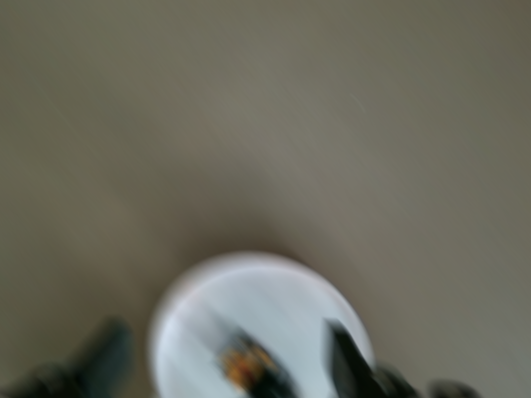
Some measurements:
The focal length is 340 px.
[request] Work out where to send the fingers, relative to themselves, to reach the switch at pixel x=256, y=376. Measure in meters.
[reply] right: 0.014 meters, down: 0.085 meters, forward: 0.095 meters
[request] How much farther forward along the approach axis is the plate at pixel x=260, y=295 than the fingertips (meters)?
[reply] approximately 0.125 meters
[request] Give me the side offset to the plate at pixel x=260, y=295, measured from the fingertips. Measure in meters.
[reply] right: 0.017 meters
